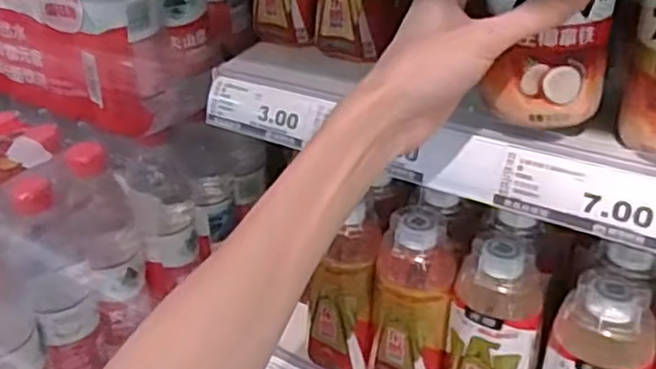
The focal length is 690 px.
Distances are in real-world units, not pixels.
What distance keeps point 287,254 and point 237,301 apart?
0.037 m

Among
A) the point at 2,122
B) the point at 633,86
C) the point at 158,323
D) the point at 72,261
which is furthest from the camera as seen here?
the point at 2,122

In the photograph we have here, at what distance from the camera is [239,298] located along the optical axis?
1.142 ft

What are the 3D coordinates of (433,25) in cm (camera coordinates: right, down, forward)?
(5.8, -8.9, 39.4)

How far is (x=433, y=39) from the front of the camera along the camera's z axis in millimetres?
387

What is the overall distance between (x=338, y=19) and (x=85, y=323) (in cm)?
32.7

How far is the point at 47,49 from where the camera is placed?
1.868ft

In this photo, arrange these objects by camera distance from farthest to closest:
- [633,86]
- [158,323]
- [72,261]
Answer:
[72,261]
[633,86]
[158,323]

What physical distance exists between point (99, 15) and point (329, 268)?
294mm

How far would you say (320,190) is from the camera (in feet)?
1.238

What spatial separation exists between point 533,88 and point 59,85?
1.277ft

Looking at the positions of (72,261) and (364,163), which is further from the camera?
(72,261)

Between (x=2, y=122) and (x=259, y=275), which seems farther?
(x=2, y=122)

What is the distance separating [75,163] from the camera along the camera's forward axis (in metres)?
0.541

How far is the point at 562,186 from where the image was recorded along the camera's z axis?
44.1 cm

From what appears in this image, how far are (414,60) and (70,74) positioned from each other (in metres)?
0.328

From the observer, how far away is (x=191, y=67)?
0.592 metres

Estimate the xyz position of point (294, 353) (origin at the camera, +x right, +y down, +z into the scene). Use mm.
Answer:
(-35, 163, 687)

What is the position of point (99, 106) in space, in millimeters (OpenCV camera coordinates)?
(-195, -66, 563)

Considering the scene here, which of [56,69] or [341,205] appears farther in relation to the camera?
[56,69]

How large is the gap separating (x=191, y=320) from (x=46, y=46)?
0.345 m

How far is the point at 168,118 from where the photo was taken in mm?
588

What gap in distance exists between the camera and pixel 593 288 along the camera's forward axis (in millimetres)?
521
